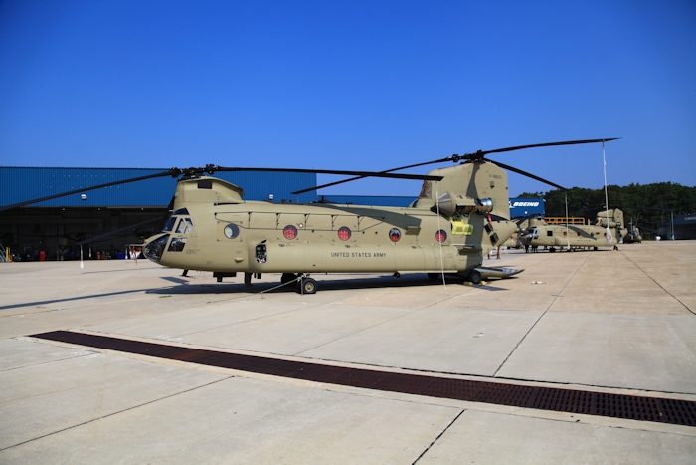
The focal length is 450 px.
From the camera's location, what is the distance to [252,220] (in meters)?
13.4

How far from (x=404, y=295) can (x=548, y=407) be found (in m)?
8.48

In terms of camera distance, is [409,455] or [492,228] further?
[492,228]

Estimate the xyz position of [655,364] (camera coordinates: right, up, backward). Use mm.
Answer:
(3689, -1585, -5418)

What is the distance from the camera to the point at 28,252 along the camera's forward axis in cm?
4394

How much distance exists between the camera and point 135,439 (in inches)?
146

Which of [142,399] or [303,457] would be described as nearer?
[303,457]

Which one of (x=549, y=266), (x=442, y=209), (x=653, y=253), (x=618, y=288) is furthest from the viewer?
(x=653, y=253)

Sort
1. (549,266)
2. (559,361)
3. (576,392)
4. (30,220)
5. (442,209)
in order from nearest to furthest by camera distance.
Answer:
(576,392), (559,361), (442,209), (549,266), (30,220)

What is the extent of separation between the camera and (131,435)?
3793mm

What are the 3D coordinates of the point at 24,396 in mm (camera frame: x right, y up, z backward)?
(-3438, -1743, -4801)

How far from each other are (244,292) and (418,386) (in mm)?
10151

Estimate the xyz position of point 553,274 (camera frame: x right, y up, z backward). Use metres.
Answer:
(7.99, -1.63, -17.59)

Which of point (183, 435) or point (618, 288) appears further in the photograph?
point (618, 288)

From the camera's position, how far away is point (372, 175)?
12.7 meters

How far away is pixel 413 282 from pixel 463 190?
3797mm

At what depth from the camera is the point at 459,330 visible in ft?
25.2

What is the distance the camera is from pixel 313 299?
40.2 ft

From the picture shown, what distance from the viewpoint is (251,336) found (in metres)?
7.69

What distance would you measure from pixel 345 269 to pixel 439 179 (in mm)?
4136

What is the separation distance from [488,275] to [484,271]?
0.72 ft

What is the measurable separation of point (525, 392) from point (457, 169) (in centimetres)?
1241

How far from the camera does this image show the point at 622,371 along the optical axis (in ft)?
17.1
